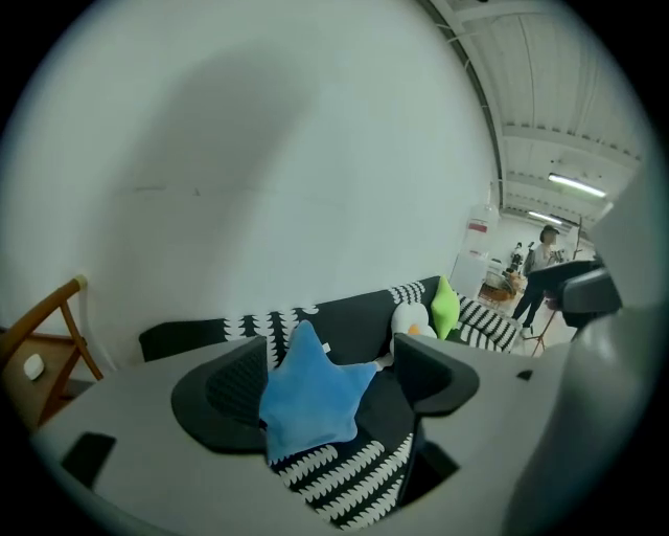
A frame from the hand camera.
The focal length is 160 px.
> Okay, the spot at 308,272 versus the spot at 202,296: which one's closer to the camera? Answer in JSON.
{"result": "spot at 202,296"}
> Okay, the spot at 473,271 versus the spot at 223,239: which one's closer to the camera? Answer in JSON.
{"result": "spot at 223,239"}
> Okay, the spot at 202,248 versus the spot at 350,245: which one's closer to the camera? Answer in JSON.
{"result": "spot at 202,248"}
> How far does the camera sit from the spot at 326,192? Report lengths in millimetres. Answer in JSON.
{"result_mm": 376}
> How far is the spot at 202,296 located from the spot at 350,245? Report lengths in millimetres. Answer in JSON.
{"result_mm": 404}
